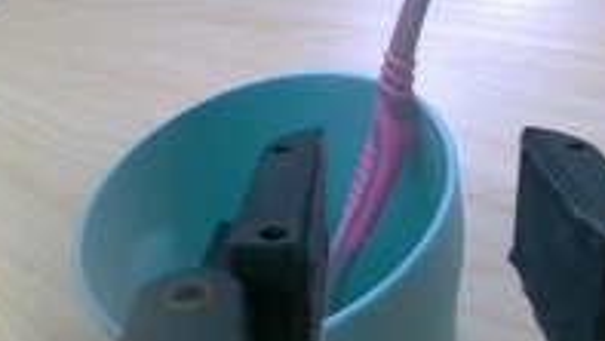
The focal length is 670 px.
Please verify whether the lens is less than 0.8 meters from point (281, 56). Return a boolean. True
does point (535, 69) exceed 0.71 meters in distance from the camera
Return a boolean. False
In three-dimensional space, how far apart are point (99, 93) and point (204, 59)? Best guess: 0.066 meters.
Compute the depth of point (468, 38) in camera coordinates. 0.355 meters from the camera.
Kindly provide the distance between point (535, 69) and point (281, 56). Looks like 0.147 meters.
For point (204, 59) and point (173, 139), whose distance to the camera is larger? I think point (204, 59).
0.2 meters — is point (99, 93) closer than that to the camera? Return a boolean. False
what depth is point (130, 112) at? 0.388 meters.
